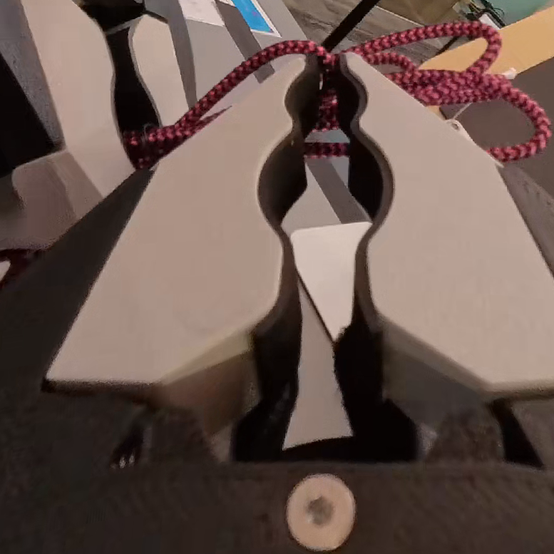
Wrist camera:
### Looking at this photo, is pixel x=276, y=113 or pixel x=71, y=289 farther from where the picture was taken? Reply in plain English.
Probably pixel x=276, y=113.

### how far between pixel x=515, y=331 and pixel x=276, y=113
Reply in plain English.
Looks like 6 centimeters.

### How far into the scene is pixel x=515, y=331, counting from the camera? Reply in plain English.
7 centimeters, roughly.

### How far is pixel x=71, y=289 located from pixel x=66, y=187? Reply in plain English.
They're about 6 centimeters apart.

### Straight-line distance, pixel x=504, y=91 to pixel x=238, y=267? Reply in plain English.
It's about 10 centimeters.

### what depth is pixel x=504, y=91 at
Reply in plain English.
About 14 centimeters from the camera.

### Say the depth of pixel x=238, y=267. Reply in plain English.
Estimated at 8 centimeters.

